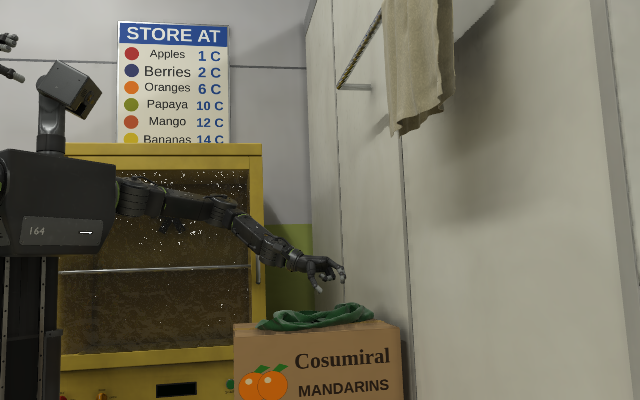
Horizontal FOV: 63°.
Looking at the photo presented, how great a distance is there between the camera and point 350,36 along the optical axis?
5.942ft

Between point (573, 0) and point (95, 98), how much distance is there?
1.156 m

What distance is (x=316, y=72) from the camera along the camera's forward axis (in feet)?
8.255

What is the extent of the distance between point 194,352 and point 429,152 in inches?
46.35

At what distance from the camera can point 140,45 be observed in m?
2.691

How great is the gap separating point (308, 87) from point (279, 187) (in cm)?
56.0

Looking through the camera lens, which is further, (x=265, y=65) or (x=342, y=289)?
(x=265, y=65)

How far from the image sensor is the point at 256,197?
1.940 metres

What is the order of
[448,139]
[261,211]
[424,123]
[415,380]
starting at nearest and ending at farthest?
[448,139]
[424,123]
[415,380]
[261,211]

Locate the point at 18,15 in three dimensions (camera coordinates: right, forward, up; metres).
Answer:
(-1.528, 2.623, 0.935)

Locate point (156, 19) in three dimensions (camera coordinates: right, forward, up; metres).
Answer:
(-0.866, 2.740, 0.956)

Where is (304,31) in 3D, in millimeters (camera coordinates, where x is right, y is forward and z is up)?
(-86, 2859, 931)

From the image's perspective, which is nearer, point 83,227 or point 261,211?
point 83,227

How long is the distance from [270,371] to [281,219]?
5.057ft

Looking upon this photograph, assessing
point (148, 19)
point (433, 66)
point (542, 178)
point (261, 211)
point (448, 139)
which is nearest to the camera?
point (542, 178)

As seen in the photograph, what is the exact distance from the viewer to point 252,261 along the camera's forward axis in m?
1.906

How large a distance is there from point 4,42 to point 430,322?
967 mm

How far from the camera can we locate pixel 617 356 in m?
0.579

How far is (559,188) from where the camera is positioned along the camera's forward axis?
677 millimetres

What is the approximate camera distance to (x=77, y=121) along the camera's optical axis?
8.539 ft

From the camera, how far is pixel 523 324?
0.765 metres

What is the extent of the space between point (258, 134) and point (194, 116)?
1.122ft

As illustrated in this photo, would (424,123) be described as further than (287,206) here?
No
